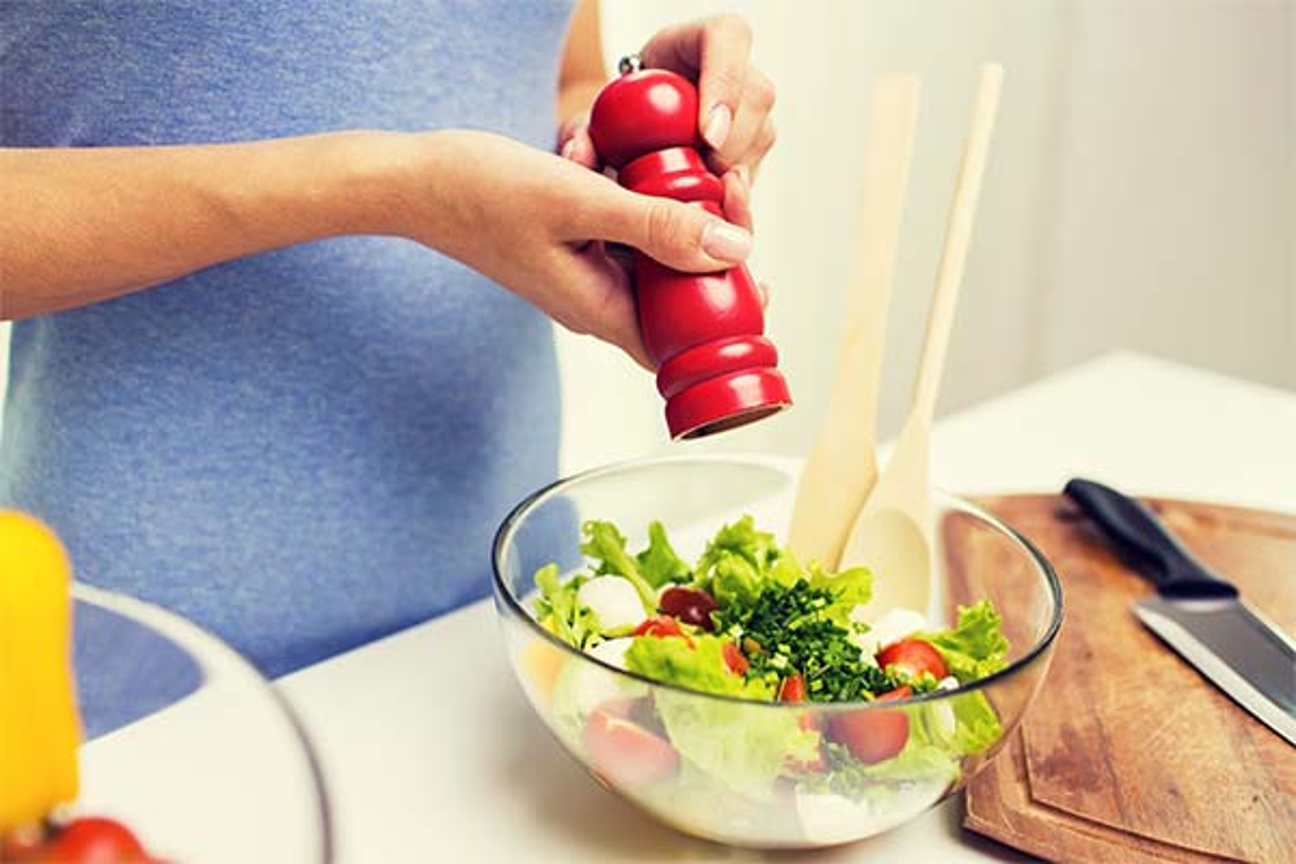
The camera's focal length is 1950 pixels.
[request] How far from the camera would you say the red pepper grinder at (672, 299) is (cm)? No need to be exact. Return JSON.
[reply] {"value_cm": 77}
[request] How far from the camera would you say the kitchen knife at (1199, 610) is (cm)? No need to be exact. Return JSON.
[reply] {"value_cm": 95}
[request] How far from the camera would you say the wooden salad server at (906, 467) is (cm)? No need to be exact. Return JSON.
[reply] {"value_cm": 90}
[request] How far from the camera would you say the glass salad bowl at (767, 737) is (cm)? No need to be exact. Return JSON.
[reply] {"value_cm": 70}
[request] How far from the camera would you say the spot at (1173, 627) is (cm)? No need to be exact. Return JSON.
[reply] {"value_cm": 93}
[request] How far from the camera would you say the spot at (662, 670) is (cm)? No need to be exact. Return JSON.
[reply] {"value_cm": 72}
